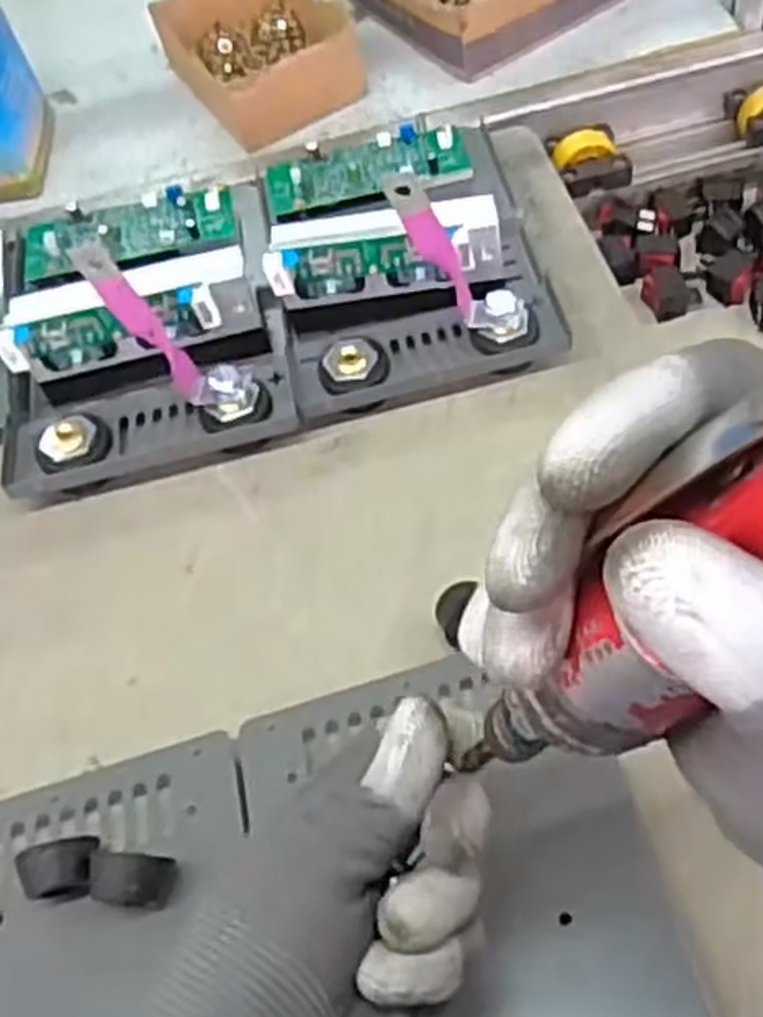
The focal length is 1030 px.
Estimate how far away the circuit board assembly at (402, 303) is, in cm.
59.0
